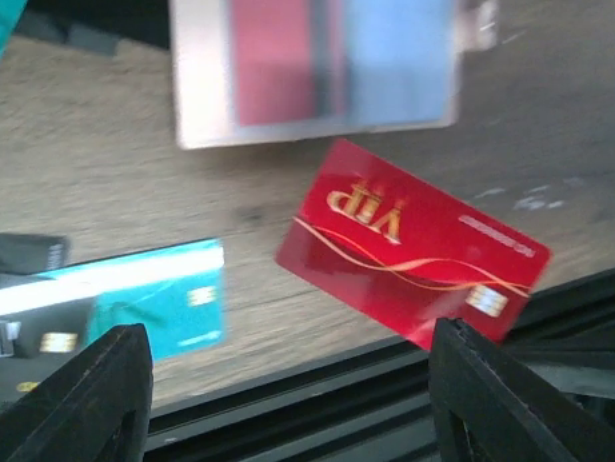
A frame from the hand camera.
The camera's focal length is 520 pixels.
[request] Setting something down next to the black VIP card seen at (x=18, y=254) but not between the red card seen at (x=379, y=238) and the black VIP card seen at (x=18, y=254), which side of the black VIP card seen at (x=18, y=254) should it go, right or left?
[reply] left
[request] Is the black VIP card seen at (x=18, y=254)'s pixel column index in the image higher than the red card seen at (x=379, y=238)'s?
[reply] no
